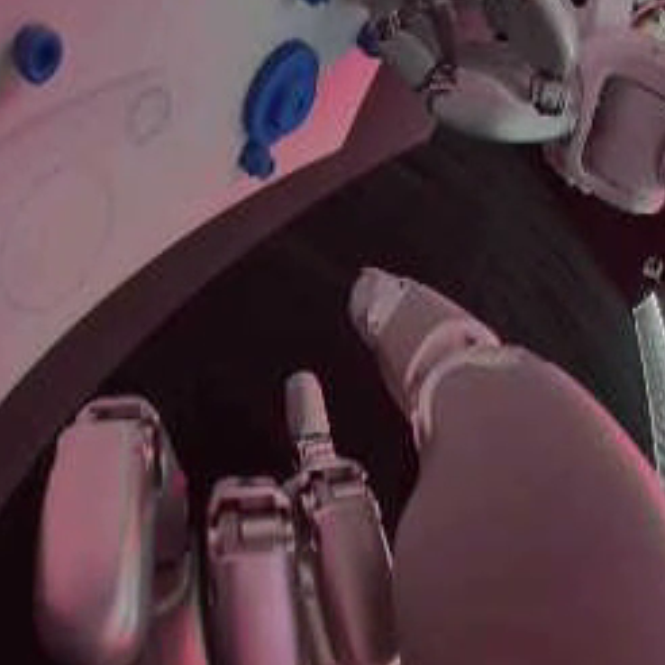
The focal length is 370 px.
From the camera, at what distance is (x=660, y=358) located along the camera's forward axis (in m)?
1.670

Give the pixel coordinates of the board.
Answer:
(17, 198)

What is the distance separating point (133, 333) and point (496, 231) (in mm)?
1536

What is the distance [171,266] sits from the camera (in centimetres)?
28.1

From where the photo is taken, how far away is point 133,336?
0.280 metres

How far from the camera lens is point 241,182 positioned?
0.284 meters

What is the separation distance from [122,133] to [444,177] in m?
1.521

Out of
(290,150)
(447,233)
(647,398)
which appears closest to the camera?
(290,150)

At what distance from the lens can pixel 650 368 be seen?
5.629 ft

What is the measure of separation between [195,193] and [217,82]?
0.066 metres

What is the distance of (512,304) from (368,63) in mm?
1189

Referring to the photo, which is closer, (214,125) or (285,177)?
(214,125)

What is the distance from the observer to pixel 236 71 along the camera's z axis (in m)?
0.200

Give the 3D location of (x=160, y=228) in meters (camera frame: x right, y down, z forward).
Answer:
(-0.111, -0.057, 0.229)

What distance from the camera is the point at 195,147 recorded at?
0.214 metres

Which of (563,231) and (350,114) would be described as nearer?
(350,114)

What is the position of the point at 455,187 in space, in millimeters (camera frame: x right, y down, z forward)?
(499, -514, 1495)

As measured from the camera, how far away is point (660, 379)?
5.184ft
